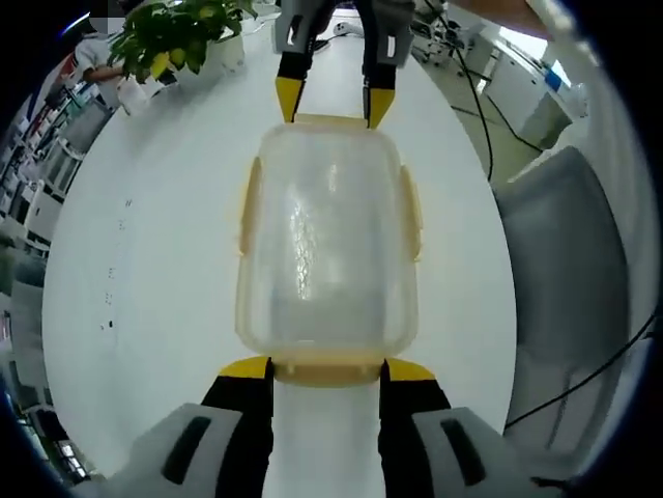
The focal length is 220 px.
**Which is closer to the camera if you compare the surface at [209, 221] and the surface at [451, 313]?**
the surface at [451, 313]

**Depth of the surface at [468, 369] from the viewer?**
approx. 0.187 m

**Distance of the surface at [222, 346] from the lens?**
approx. 0.202 m

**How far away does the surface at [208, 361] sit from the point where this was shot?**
approx. 0.196 m

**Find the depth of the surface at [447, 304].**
approx. 0.211 m

